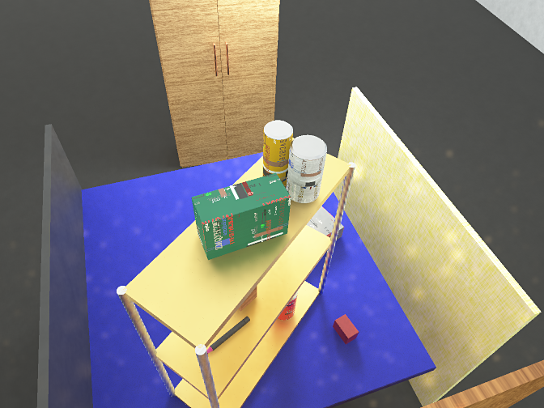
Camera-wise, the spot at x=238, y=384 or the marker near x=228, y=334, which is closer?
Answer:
the marker near x=228, y=334
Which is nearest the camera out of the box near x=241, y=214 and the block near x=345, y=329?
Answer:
the box
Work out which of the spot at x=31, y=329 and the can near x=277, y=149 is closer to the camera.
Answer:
the can near x=277, y=149
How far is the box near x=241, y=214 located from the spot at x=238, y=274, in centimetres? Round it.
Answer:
11 cm
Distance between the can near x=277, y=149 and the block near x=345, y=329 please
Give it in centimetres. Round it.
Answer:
66 cm
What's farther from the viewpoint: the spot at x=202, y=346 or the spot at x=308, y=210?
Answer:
the spot at x=308, y=210
